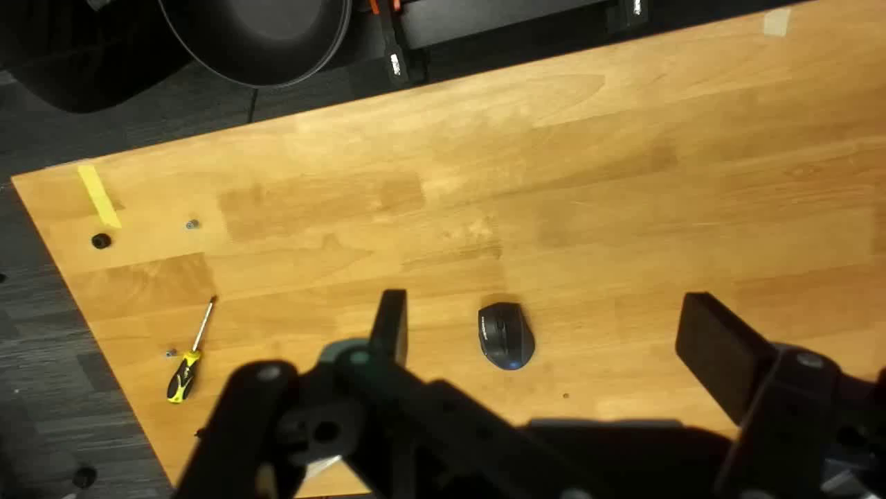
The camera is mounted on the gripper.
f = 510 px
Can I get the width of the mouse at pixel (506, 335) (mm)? 70
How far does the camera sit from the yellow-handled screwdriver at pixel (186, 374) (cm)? 75.5
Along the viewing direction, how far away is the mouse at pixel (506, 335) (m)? 0.660
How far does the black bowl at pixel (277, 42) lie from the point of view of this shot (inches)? 27.0
